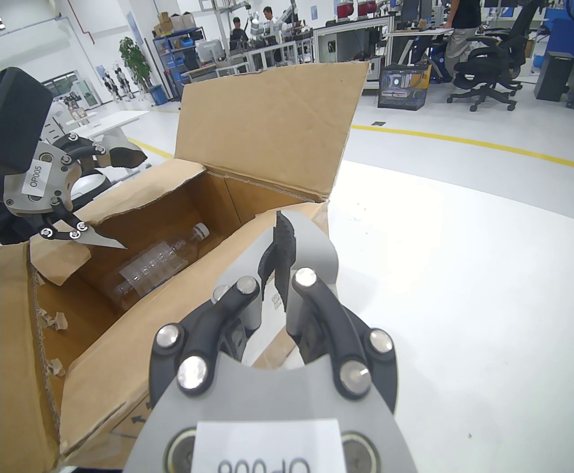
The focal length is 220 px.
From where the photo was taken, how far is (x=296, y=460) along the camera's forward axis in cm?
4.2

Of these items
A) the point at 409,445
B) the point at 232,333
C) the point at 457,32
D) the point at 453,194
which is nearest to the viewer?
the point at 232,333

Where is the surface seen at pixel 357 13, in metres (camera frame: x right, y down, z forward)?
(1.122, -3.139, 2.863)

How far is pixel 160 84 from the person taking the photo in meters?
4.303

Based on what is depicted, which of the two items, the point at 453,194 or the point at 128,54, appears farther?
the point at 128,54

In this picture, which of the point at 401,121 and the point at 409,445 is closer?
the point at 409,445

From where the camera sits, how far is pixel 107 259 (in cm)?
31.6

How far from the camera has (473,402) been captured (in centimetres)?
18.3

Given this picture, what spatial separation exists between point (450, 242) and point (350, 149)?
1.799 meters

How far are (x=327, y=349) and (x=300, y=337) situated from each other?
24mm

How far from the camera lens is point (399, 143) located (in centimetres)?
181.6

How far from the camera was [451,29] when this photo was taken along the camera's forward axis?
6.748 feet

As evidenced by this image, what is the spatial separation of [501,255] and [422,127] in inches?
86.00

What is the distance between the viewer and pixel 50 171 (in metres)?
0.197

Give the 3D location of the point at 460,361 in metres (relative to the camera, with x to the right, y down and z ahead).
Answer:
(0.189, 0.136, 0.210)

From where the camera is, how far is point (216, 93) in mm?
294

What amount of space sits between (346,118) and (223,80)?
19.3 cm
